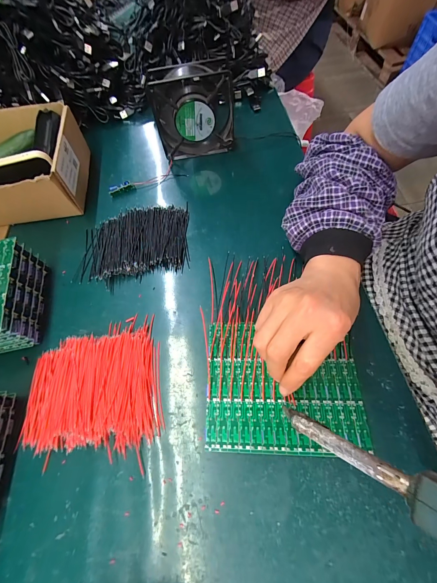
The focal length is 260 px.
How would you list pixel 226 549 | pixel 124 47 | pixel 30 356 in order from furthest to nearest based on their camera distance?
pixel 124 47, pixel 30 356, pixel 226 549

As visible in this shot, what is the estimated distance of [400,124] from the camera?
0.250 m

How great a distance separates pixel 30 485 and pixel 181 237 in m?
0.319

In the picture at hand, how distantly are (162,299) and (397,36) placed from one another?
6.963ft

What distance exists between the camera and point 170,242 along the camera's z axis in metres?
0.363

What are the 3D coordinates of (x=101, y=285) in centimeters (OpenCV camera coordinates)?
(-15.9, -0.8, 34.9)

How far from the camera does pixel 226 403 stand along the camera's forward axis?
263 mm

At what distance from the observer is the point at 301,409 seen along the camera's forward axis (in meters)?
0.253

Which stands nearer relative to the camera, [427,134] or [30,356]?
[427,134]

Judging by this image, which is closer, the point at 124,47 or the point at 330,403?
the point at 330,403

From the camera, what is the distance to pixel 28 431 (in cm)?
27.9

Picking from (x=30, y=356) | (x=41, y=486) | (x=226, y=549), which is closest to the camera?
(x=226, y=549)

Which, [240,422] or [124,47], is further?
[124,47]

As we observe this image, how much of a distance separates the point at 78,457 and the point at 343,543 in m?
0.254

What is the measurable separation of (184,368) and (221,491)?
0.118 metres

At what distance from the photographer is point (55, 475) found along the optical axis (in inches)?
10.29

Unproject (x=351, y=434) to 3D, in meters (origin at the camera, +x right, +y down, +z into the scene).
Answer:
(0.122, 0.130, 0.240)

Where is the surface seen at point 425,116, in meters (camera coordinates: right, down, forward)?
(0.185, -0.157, 0.229)

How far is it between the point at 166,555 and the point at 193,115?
516mm

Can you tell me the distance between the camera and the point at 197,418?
0.894 ft

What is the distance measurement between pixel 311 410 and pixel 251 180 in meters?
0.353

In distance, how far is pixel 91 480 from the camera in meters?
0.257

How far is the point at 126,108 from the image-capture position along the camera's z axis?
0.495 metres
